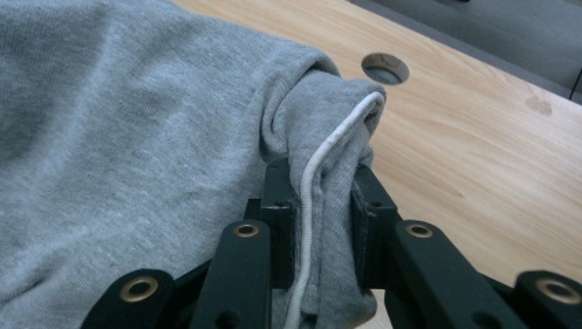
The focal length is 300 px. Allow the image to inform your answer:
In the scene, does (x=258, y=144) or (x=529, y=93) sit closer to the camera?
(x=258, y=144)

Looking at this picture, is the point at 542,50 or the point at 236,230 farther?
the point at 542,50

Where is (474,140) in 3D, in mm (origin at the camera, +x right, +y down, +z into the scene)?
(162, -21, 262)

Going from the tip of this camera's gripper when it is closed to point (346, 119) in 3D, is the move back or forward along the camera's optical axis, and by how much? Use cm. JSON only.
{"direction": "back", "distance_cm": 2.8}

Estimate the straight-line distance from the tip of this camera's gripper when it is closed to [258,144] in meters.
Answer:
0.03

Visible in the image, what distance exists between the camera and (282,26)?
1.082ft

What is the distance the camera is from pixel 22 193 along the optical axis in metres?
0.13

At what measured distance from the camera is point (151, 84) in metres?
0.13

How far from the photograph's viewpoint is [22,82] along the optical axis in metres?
0.12

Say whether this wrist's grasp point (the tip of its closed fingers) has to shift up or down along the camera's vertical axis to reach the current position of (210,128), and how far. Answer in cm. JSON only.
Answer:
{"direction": "up", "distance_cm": 2.1}

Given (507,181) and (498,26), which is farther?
(498,26)

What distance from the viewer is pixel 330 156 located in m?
0.08

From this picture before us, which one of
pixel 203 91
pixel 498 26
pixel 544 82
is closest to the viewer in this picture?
pixel 203 91

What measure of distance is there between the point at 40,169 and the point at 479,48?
1.64 meters

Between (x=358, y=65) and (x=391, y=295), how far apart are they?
272 mm

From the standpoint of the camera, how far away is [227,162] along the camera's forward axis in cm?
11.5

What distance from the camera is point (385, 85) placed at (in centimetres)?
29.1

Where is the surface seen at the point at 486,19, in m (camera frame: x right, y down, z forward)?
(0.982, -0.724, 1.480)

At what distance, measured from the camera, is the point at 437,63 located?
31.6 centimetres

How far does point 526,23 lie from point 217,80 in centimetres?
194.2

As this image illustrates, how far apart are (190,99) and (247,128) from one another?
0.03 meters

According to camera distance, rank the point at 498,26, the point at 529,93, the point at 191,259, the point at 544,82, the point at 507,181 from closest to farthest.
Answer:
the point at 191,259, the point at 507,181, the point at 529,93, the point at 544,82, the point at 498,26

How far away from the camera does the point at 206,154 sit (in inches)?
4.67

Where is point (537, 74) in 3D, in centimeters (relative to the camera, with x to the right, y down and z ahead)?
(106.2, -38.5, 127.2)

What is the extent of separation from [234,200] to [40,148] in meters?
0.09

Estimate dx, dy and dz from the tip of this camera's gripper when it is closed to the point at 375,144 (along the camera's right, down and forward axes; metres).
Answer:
(0.062, -0.023, 0.138)

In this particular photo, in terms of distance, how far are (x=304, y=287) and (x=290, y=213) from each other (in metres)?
0.02
